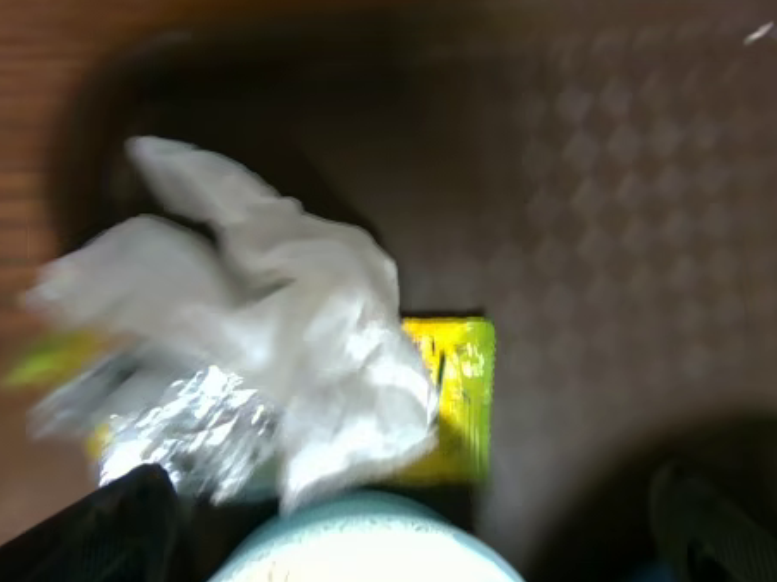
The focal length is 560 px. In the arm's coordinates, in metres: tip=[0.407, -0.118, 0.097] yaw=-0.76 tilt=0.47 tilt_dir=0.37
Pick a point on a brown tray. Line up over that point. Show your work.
Brown tray: at (559, 136)
Going straight down, the gripper lands at: (369, 415)
Gap right in the picture: about 0.076 m
Gap up in the picture: about 0.089 m
Picture right, in the arm's axes = (cos(yaw), sin(yaw)) = (cos(-0.76), sin(-0.76)) = (0.725, -0.689)
Picture up, in the arm's axes = (-sin(yaw), cos(yaw)) = (0.689, 0.725)
Move = gap right * picture right + gap up * picture up = 0.076 * (0.725, -0.689) + 0.089 * (0.689, 0.725) = (0.116, 0.012) m
Goal = tip + move = (0.407, -0.118) + (0.116, 0.012) = (0.523, -0.106) m
Distance to move = sqrt(0.116^2 + 0.012^2) = 0.117 m
Lined up already (within 0.02 m)? 0.117 >= 0.02, so no
